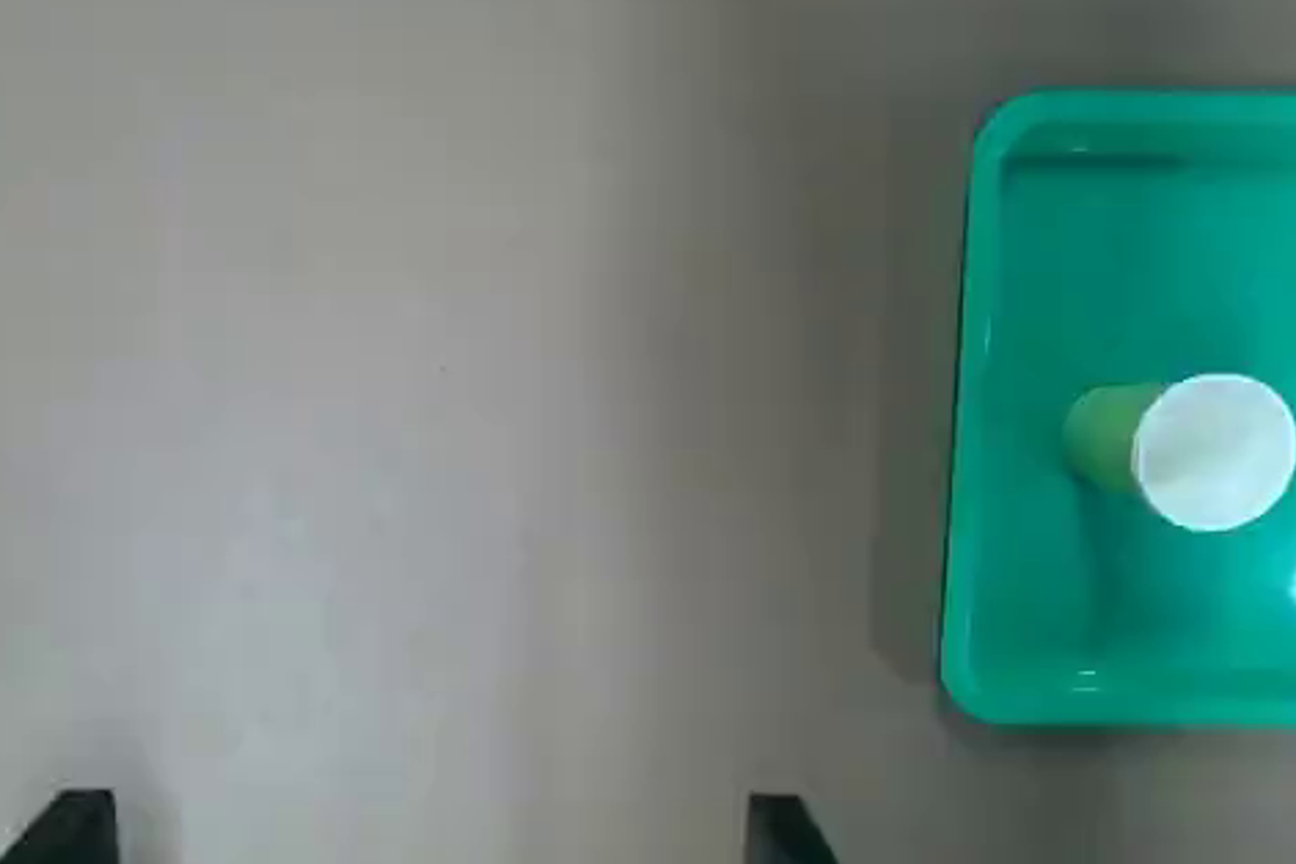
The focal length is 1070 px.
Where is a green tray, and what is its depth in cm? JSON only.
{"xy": [1159, 235], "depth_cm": 57.0}
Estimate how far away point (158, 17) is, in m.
0.56
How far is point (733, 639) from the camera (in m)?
0.60
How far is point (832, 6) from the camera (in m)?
0.56
